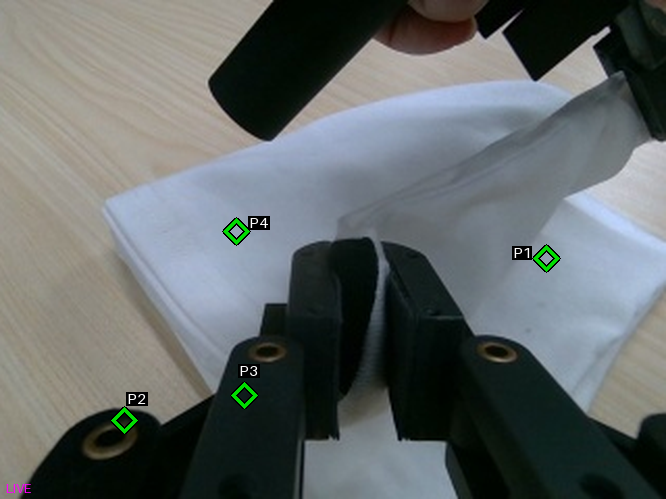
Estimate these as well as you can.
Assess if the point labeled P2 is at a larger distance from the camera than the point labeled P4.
no
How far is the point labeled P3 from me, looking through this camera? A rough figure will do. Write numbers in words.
six centimetres
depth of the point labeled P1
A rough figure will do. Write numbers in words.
twenty centimetres
